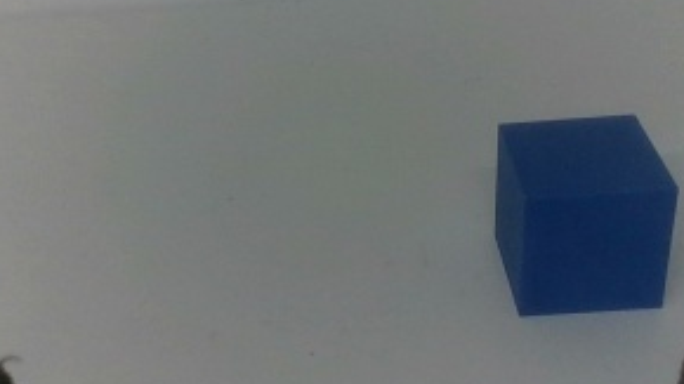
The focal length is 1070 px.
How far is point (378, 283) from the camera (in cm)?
39.1
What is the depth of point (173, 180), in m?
0.459
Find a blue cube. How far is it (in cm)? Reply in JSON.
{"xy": [588, 192], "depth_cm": 34.9}
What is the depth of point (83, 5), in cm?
62.0
